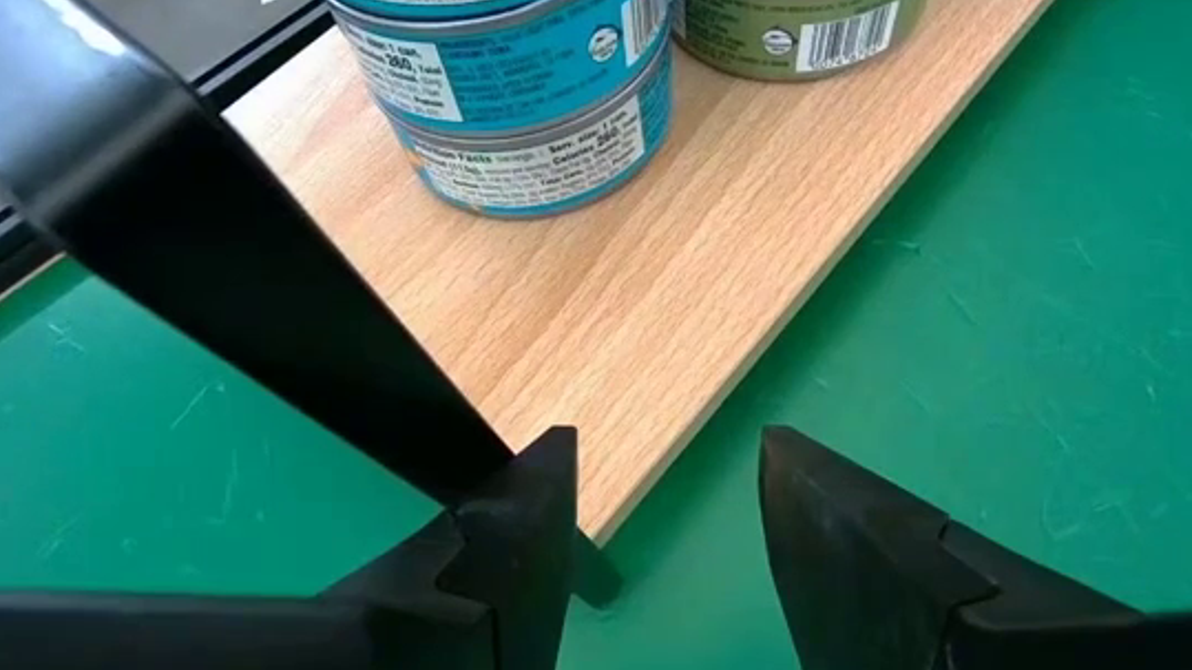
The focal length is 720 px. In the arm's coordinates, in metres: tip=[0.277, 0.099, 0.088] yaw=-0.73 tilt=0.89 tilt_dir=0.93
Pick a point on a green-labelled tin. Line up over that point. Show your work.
Green-labelled tin: at (801, 1)
Spot straight below the gripper: (667, 597)
Offset right in the image ≈ 0.046 m
Offset up in the image ≈ 0.135 m
Image right, in the arm's axes = (cos(yaw), sin(yaw)) = (cos(-0.73), sin(-0.73)) = (0.745, -0.667)
Image up, in the arm's axes = (-sin(yaw), cos(yaw)) = (0.667, 0.745)
Move = offset right × image right + offset up × image up = 0.046 × (0.745, -0.667) + 0.135 × (0.667, 0.745) = (0.124, 0.070) m
Goal = tip + move = (0.277, 0.099) + (0.124, 0.070) = (0.401, 0.169) m
Length of the move = √(0.124² + 0.070²) = 0.142 m
Already lined up (within 0.02 m)? 0.142 ≥ 0.02, so no
